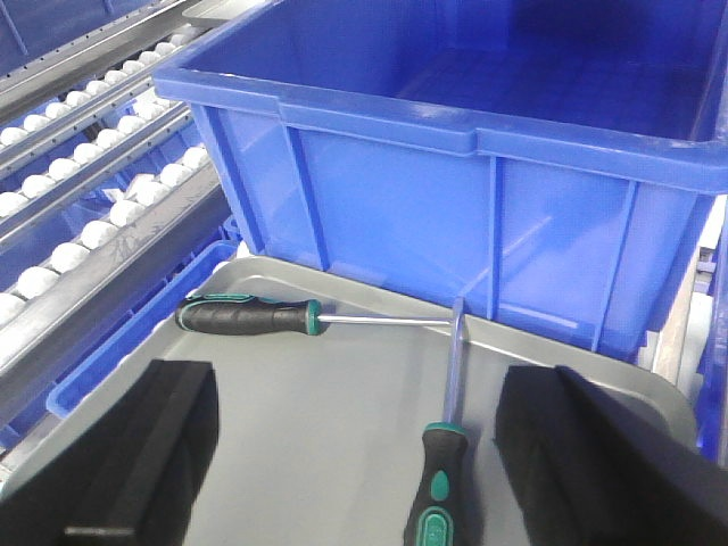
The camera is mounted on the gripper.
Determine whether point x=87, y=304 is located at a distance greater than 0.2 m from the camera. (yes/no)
yes

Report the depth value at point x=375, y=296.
It's 41.9 cm away.

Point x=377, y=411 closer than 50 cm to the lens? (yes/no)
yes

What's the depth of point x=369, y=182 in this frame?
Approximately 35.8 cm.

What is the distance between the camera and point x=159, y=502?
The camera is 7.8 cm from point x=159, y=502.

